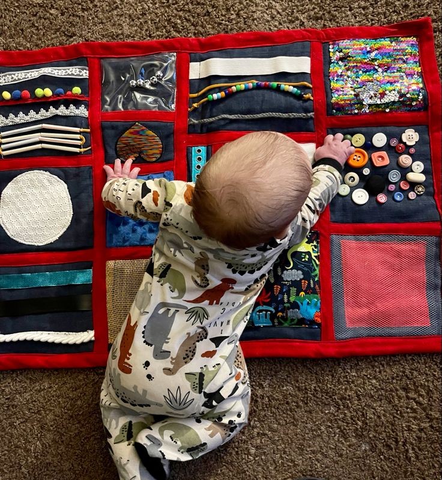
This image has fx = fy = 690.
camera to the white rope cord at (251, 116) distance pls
99.6 cm or so.
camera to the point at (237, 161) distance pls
75.6 cm or so.
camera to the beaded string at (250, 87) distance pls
99.5 cm or so.
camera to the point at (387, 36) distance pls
100.3 cm or so.
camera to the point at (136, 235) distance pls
98.9 cm or so.
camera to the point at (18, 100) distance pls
100.8 cm or so.
